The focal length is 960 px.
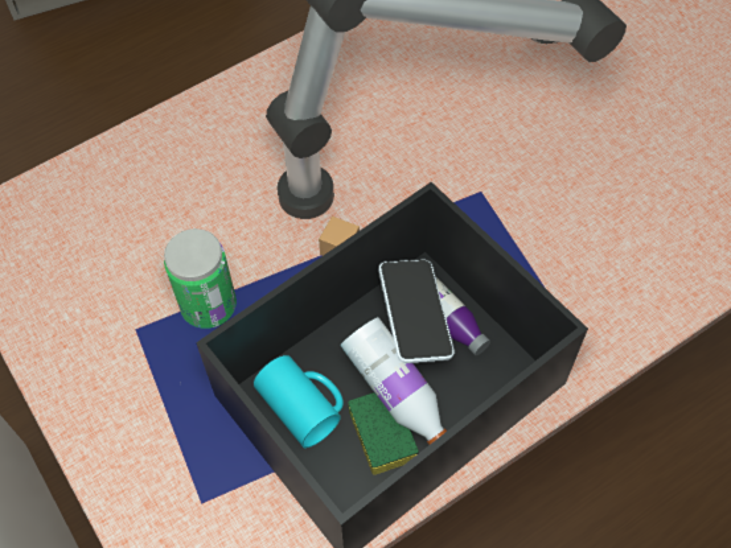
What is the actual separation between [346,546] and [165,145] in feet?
2.486

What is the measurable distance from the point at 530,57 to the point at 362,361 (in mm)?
714

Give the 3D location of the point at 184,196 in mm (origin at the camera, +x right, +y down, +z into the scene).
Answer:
(-296, -127, 1552)

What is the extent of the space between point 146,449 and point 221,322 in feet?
0.706

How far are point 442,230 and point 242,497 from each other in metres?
0.468

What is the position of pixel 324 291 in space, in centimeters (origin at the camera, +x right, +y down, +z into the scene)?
(-5.8, 2.4, 134.9)

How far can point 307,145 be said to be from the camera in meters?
1.376

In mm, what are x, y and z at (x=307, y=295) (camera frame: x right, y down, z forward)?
(-80, 29, 1321)

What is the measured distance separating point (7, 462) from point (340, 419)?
31.15 inches

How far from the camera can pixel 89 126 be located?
9.012ft

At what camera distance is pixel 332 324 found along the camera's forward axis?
4.678 feet

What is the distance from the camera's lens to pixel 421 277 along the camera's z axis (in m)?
1.345

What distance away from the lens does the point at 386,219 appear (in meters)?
1.322

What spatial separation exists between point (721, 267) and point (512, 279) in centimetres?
37.9

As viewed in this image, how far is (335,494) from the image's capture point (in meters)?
1.294

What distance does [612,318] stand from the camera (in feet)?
4.696

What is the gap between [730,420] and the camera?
7.463 feet

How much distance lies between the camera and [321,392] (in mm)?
1370
